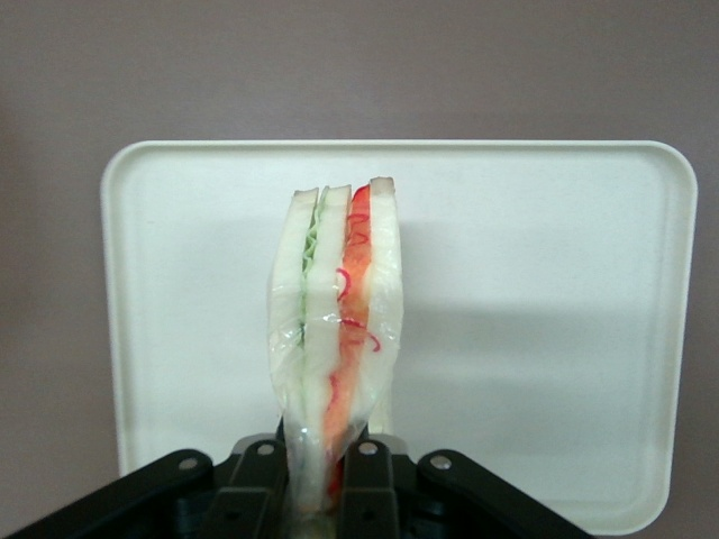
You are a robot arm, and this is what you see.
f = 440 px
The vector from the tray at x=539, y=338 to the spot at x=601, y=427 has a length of 77 mm.
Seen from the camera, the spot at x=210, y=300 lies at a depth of 300 mm.
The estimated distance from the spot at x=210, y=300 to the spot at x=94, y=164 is 121 mm.
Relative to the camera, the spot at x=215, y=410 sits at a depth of 309 mm.
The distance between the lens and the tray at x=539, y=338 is 293 mm.
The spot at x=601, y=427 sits 299 mm from the camera.
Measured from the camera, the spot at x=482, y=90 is 279 mm away.
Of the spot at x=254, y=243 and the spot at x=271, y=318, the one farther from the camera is the spot at x=254, y=243.
